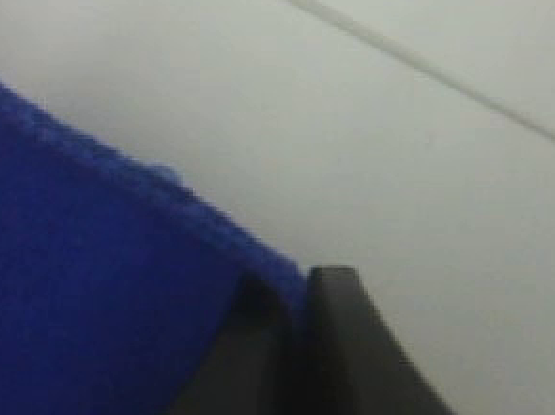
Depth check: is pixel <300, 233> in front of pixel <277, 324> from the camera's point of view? No.
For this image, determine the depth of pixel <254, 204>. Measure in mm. 214 millimeters.
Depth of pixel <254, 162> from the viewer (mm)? 217 millimeters.
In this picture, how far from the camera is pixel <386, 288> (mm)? 215 millimeters.
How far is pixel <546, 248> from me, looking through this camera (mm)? 227 millimeters.
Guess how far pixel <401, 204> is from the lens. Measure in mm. 222 millimeters.
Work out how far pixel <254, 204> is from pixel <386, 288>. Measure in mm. 35 millimeters.
